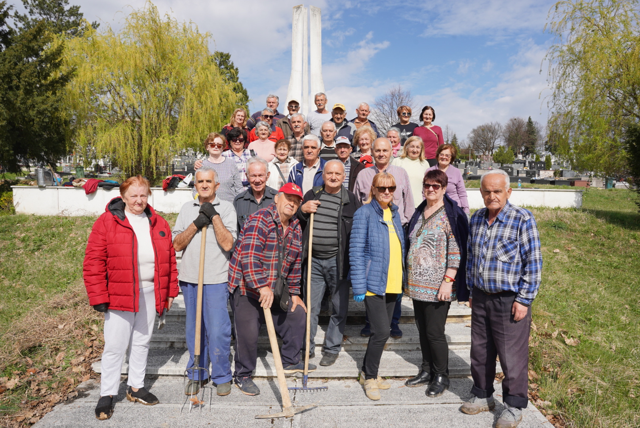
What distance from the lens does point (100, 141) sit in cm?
1472

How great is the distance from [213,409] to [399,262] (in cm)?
222

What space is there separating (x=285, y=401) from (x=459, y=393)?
179 cm

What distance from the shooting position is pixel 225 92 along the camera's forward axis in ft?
56.6

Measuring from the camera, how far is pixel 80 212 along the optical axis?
12.3 metres

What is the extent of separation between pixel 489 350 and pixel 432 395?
0.77m

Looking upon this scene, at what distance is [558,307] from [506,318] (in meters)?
3.67

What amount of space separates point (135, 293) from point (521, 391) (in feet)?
11.4

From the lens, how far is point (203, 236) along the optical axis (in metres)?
3.52

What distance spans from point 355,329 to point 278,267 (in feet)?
6.23

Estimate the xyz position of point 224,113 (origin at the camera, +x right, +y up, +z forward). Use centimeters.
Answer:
(-454, 475, 1766)

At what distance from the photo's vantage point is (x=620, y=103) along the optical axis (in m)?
12.9

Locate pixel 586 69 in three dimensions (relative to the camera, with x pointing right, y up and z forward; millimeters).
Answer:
(9611, 5187, 13406)

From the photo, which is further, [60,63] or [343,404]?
[60,63]

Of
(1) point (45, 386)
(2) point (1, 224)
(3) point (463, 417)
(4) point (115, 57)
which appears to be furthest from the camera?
(4) point (115, 57)

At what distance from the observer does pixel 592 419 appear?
11.2 feet

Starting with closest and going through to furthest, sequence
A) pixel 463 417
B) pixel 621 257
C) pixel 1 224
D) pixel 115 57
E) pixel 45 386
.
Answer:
pixel 463 417, pixel 45 386, pixel 621 257, pixel 1 224, pixel 115 57

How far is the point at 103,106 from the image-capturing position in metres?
15.1

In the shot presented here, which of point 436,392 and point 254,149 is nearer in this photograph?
point 436,392

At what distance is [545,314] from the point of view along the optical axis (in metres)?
5.63

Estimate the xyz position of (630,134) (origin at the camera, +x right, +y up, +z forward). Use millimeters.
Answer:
(9428, 2401, 11305)

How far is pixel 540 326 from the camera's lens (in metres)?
5.33
